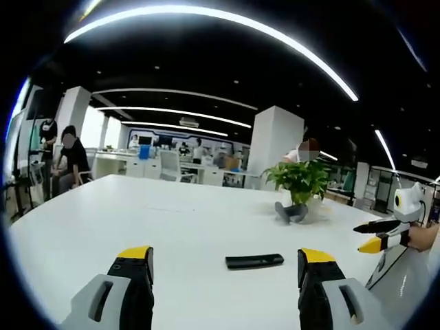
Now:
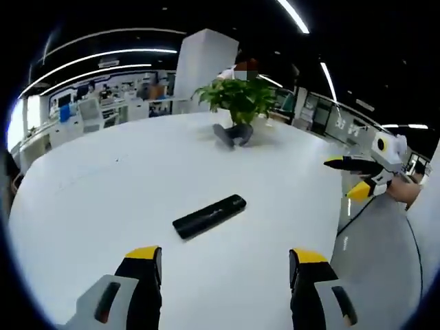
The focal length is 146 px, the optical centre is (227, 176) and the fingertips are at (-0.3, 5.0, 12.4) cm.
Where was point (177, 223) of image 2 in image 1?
[229, 259]
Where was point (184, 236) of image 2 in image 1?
[231, 267]
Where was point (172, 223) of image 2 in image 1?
[225, 257]
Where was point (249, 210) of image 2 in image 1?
[285, 265]
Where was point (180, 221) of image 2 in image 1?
[232, 258]
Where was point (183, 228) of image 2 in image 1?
[232, 263]
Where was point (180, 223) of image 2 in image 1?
[231, 259]
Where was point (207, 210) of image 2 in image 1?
[254, 258]
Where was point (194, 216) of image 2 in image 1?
[243, 258]
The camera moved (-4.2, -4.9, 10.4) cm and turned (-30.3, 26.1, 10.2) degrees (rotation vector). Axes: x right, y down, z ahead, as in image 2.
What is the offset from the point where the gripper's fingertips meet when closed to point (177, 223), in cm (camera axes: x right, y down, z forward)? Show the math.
Same point in image 1: (229, 259)
Lens distortion: too large to triangulate
Depth ≈ 22.3 cm
Right of the camera ≈ -8.3 cm
Down from the camera ≈ 7.8 cm
From the fingertips = (right, down, depth) − fingertips = (-8.3, 7.8, 22.3) − (-0.3, 5.0, 12.4) = (-8.0, 2.8, 9.9) cm
Between the fingers? no
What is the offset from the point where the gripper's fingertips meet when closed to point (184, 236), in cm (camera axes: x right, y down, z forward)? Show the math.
Same point in image 1: (231, 267)
Lens distortion: too large to triangulate
Depth ≈ 21.1 cm
Right of the camera ≈ -6.9 cm
Down from the camera ≈ 9.6 cm
From the fingertips = (right, down, depth) − fingertips = (-6.9, 9.6, 21.1) − (-0.3, 5.0, 12.4) = (-6.6, 4.6, 8.7) cm
Between the fingers? no
